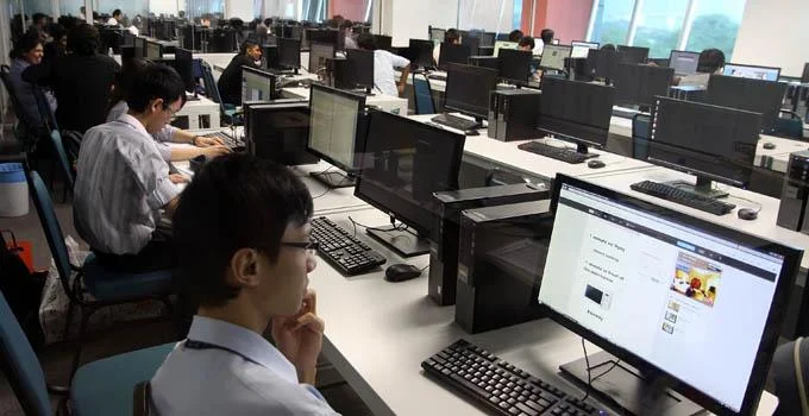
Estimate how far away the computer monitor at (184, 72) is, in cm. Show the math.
Edges: (183, 48), (186, 90)
Actual size ≈ 35.7 cm
Size in the image = √((186 - 183)² + (90 - 48)²) = 42 px
Focal length ≈ 640 px
Depth = focal length · actual size / size in the image = 640 · 35.7 / 42 = 544.0 cm
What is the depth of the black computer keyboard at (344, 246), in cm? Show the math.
Edges: (313, 219), (379, 268)
Actual size ≈ 26.7 cm
Size in the image = √((379 - 313)² + (268 - 219)²) = 82 px
Depth = focal length · actual size / size in the image = 640 · 26.7 / 82 = 208.4 cm
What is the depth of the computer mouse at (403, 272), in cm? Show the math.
Edges: (384, 274), (422, 270)
Actual size ≈ 11.5 cm
Size in the image = √((422 - 384)² + (274 - 270)²) = 38 px
Depth = focal length · actual size / size in the image = 640 · 11.5 / 38 = 193.7 cm
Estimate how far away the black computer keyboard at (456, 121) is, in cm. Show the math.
Edges: (434, 116), (479, 128)
Actual size ≈ 34.4 cm
Size in the image = √((479 - 434)² + (128 - 116)²) = 47 px
Depth = focal length · actual size / size in the image = 640 · 34.4 / 47 = 468.4 cm
